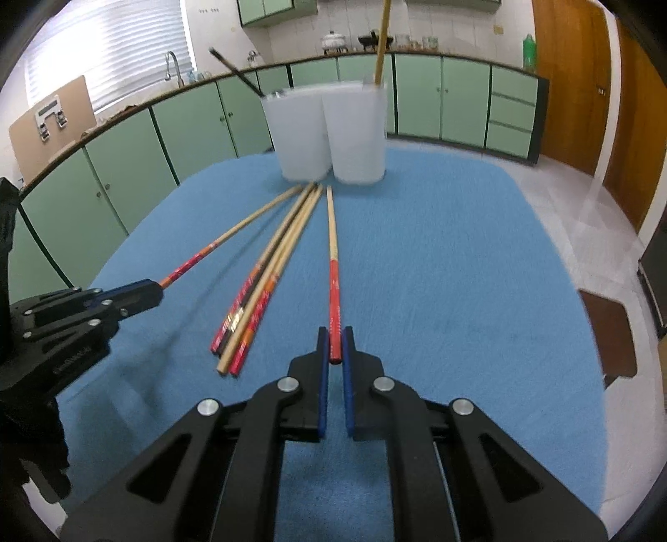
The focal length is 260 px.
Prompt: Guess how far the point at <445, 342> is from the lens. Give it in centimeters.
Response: About 15.3 centimeters.

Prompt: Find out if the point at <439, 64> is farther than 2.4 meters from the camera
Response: No.

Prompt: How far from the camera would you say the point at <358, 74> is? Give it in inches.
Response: About 60.7 inches.

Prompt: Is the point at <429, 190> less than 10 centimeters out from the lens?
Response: No.

